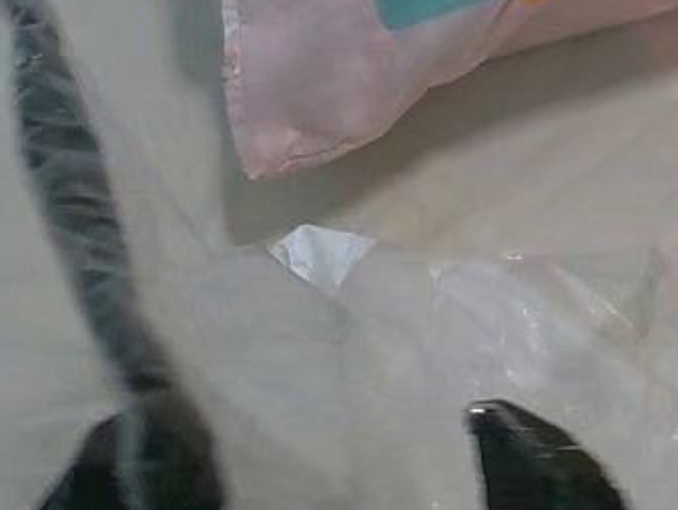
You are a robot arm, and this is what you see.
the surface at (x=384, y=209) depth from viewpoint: 11 in.
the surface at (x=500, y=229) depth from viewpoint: 11 in.
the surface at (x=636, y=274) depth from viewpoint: 10 in.
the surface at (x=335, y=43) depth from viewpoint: 10 in.
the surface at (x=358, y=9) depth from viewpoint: 10 in.
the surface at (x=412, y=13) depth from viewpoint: 10 in.
